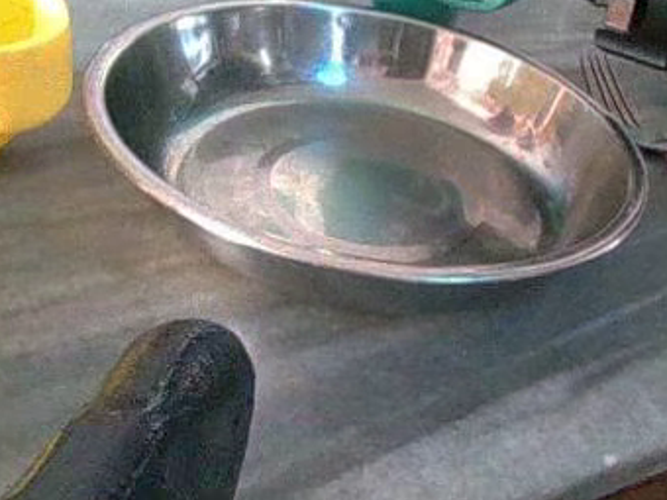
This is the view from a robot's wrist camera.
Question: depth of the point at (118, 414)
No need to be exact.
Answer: Maybe 0.08 meters.

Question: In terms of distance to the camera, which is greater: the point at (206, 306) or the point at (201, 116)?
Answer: Looks like the point at (201, 116).

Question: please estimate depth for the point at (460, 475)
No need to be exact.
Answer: About 0.17 meters from the camera.

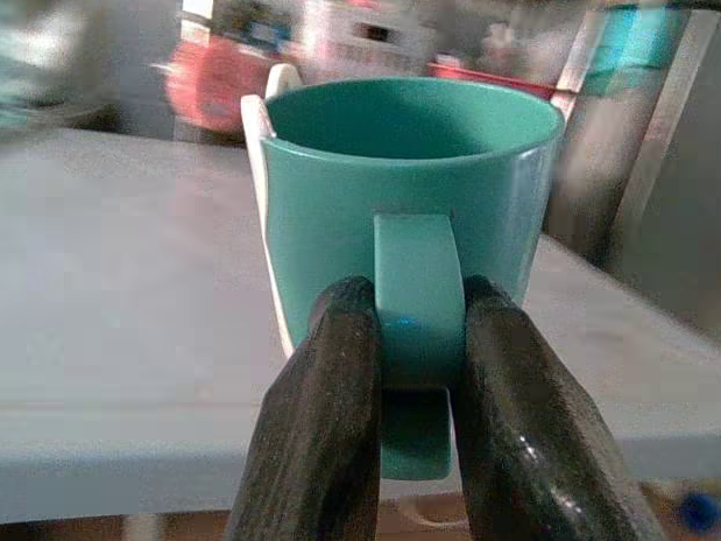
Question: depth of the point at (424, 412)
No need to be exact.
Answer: Maybe 0.08 meters.

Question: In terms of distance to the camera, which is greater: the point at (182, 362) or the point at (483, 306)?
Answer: Looks like the point at (182, 362).

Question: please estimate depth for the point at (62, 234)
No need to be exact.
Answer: About 0.42 meters from the camera.

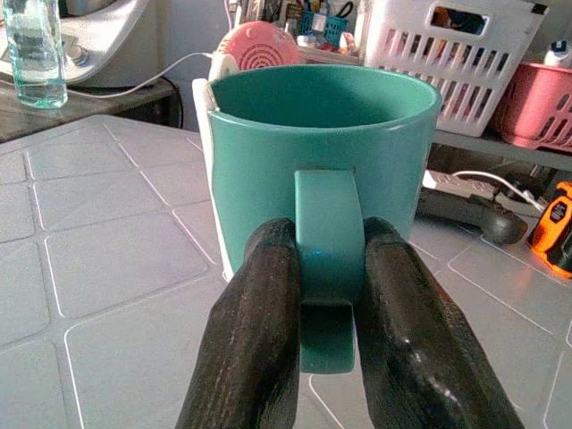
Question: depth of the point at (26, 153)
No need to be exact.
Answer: Maybe 0.42 meters.

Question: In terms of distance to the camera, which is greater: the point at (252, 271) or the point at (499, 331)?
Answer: Looks like the point at (499, 331).

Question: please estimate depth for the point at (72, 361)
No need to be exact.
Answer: About 0.19 meters from the camera.

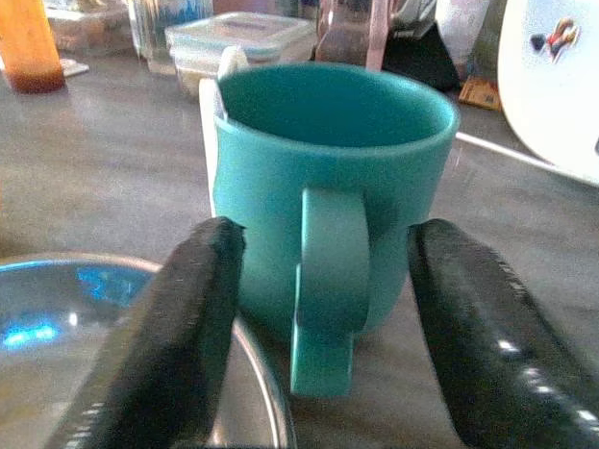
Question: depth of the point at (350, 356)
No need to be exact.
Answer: Maybe 0.09 meters.

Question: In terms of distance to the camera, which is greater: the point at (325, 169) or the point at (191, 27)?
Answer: Looks like the point at (191, 27).

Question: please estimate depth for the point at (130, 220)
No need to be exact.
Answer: About 0.22 meters from the camera.

